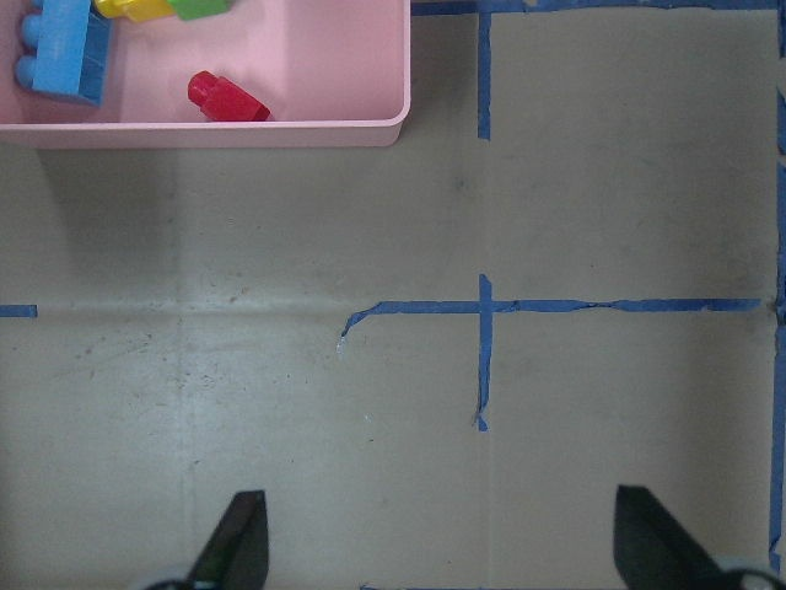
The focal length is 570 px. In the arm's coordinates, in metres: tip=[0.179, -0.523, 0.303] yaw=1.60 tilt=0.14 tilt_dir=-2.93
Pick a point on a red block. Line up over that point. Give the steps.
Red block: pixel (219, 97)
Where the gripper would land: (421, 375)
Offset right in the picture ≈ -0.148 m
Offset up in the picture ≈ 0.216 m
Picture right, in the arm's axes = (cos(yaw), sin(yaw)) = (cos(1.60), sin(1.60)) = (-0.029, 1.000)
Picture up, in the arm's axes = (-sin(yaw), cos(yaw)) = (-1.000, -0.029)
Move = offset right × picture right + offset up × picture up = -0.148 × (-0.029, 1.000) + 0.216 × (-1.000, -0.029) = (-0.212, -0.154) m
New position = tip + move = (0.179, -0.523) + (-0.212, -0.154) = (-0.033, -0.677) m
Length of the move = √((-0.212)² + (-0.154)²) = 0.262 m
Lined up already (within 0.02 m)? 0.262 ≥ 0.02, so no
